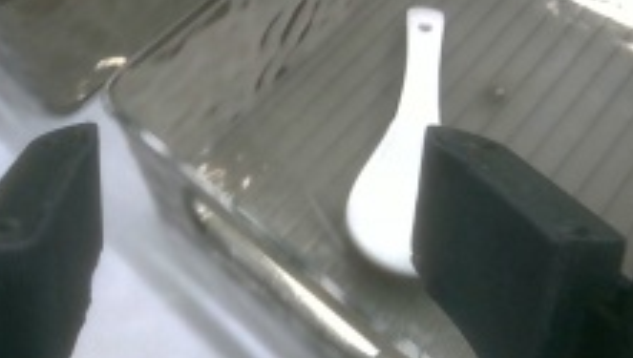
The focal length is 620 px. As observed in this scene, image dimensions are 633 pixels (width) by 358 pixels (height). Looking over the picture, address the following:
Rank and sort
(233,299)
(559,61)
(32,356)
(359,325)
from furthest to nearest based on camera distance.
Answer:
(559,61)
(233,299)
(359,325)
(32,356)

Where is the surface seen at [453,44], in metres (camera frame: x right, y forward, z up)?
(0.059, 0.286, 0.060)

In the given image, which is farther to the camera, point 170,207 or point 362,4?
point 362,4

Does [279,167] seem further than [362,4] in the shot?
No

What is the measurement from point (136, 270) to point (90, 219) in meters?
0.15

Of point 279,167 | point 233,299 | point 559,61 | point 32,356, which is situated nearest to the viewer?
point 32,356

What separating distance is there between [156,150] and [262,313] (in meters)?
0.08

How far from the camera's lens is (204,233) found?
0.21 metres

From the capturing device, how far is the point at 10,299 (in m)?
0.06

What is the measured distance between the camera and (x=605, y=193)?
0.25 metres

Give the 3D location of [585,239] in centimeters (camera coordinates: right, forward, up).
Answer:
(2.9, 7.6, -0.6)

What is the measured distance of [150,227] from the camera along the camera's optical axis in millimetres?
243

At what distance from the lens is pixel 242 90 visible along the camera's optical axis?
0.25 m

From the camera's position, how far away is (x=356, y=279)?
23.4 cm

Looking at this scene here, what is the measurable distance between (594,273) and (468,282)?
0.76 inches

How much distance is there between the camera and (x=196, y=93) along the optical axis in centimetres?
22.4

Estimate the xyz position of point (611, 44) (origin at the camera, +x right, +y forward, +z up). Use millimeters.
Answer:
(124, 288, 58)

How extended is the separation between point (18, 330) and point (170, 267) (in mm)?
171

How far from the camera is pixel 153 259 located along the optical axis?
0.774 feet

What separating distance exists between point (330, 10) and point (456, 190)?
196 millimetres

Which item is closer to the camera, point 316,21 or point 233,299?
point 233,299

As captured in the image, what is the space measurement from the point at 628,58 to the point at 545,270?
0.786 ft

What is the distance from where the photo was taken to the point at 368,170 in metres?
0.24
